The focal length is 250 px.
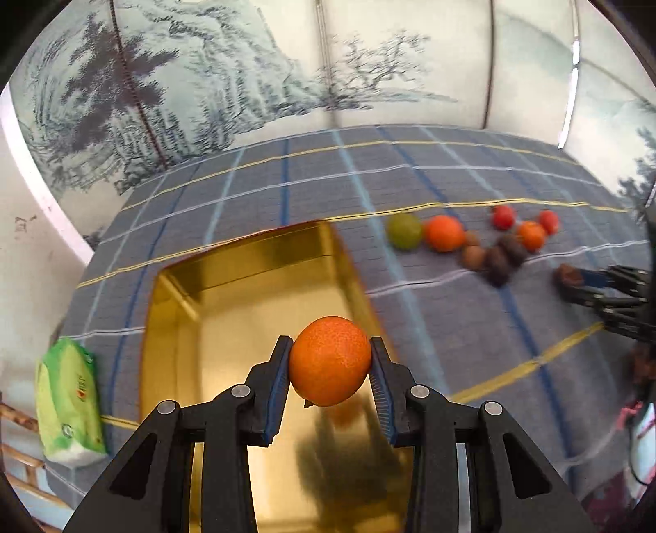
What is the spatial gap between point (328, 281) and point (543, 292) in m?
0.23

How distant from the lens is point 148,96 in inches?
15.19

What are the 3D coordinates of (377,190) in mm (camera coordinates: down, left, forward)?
(-116, -64, 316)

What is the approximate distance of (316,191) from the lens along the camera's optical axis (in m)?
0.33

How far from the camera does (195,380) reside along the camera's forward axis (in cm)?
17.8

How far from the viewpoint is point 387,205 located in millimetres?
292

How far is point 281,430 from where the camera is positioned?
0.496ft

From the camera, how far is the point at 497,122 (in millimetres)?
568

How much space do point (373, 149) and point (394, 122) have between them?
300 mm

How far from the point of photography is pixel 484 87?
1.587 feet

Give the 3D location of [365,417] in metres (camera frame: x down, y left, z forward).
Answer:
(0.095, -0.025, 0.153)

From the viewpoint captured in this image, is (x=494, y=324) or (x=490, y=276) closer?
(x=494, y=324)

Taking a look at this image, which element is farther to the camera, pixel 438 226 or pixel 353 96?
pixel 353 96

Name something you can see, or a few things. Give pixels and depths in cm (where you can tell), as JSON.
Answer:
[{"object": "mandarin", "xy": [331, 361], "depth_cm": 9.5}, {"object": "tin", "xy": [253, 262], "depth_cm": 22.8}, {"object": "green packet", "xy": [67, 406]}]

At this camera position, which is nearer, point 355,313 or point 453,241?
point 355,313

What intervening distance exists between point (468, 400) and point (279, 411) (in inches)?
5.65

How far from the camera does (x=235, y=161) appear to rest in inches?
17.44

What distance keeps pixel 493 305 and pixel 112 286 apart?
0.47 m
